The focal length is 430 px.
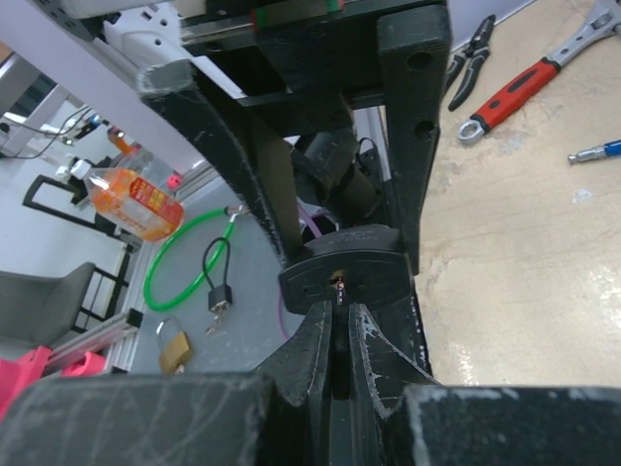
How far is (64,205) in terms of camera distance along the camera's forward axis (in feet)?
6.470

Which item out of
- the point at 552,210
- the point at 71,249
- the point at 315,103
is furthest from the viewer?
the point at 71,249

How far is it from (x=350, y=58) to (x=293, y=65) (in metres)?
0.021

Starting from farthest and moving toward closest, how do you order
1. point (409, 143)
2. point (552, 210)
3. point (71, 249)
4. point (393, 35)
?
1. point (71, 249)
2. point (552, 210)
3. point (409, 143)
4. point (393, 35)

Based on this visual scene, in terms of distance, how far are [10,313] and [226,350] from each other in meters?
2.159

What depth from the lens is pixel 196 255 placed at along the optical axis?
29.85 inches

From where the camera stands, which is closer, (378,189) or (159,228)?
(378,189)

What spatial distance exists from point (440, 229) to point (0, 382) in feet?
2.807

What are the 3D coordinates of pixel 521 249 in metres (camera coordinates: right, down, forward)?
(0.198, 0.016, 0.386)

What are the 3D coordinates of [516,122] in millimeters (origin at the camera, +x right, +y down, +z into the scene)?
(236, -127, 472)

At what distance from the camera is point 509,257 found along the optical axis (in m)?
0.391

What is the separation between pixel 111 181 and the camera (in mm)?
783

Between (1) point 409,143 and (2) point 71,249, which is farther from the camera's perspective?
(2) point 71,249

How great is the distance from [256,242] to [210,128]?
507 millimetres

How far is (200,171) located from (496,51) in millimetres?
661

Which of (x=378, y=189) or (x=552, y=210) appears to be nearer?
(x=552, y=210)

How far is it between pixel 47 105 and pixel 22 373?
23.36 inches

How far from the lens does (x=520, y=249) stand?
1.268ft

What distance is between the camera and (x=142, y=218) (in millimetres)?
824

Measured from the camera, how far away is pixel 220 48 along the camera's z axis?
0.487 ft

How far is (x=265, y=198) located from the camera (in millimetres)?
188

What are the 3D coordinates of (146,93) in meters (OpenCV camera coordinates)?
(-0.053, -0.045, 0.144)

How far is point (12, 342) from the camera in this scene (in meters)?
2.189
